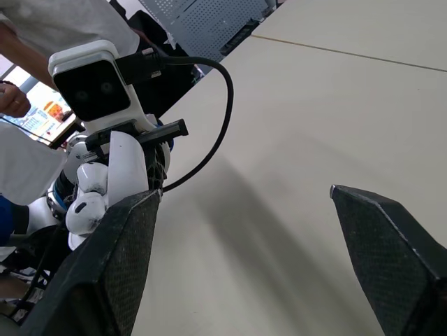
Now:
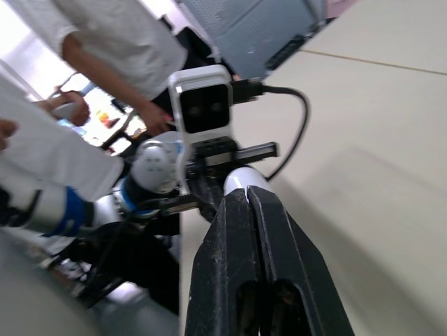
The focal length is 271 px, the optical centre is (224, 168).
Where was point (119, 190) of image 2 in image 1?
[51, 191]
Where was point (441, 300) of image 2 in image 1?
hidden
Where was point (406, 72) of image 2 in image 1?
[344, 56]
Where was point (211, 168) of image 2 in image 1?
moved
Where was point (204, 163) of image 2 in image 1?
moved
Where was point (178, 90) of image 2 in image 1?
moved
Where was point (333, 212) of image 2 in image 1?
[274, 201]
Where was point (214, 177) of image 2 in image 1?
hidden
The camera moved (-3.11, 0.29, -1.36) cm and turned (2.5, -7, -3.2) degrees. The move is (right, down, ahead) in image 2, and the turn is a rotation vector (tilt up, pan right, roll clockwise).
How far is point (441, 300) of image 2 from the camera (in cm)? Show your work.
Match in image 1: hidden, so can't triangulate
Depth by eye ≈ 17.0 cm
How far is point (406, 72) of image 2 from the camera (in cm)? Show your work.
Match in image 1: (344, 56)
Lens distortion: too large to triangulate
Depth by eye ≈ 34.8 cm
